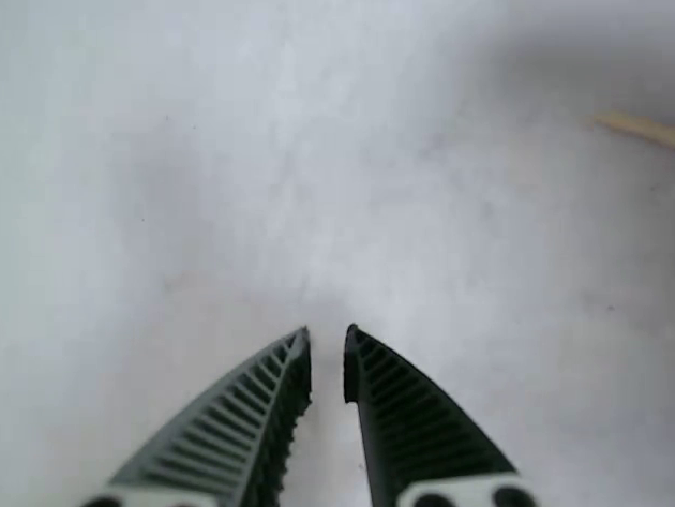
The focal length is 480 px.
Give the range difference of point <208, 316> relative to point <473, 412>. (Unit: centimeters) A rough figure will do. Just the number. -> 3
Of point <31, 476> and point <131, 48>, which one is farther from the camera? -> point <131, 48>
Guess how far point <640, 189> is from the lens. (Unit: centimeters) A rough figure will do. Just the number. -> 14
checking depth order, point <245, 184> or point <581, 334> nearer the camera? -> point <581, 334>
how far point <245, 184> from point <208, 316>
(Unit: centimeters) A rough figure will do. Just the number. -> 5
